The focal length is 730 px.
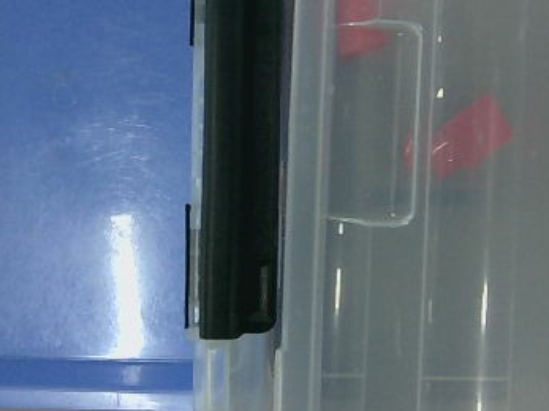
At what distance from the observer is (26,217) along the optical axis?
1.561 feet

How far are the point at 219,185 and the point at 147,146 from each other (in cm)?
18.6

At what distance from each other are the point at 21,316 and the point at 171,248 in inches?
4.20

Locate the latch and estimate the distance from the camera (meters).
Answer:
[234, 116], 0.296 meters

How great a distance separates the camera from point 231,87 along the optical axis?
11.59 inches

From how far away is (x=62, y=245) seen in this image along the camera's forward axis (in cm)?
47.7

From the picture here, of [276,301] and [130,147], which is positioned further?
[130,147]

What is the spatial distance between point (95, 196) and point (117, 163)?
26 mm

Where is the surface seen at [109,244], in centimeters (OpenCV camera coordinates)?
(-10.6, 2.5, 47.6)

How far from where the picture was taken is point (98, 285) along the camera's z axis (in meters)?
0.478

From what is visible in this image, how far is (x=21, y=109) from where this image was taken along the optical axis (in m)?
0.471

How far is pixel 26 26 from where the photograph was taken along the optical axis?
0.466 m

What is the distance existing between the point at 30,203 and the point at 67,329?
0.085m

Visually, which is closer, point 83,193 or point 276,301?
point 276,301

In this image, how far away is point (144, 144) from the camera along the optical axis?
18.55 inches

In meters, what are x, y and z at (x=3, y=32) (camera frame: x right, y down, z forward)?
(-0.173, -0.111, 0.467)

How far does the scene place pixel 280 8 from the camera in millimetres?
301
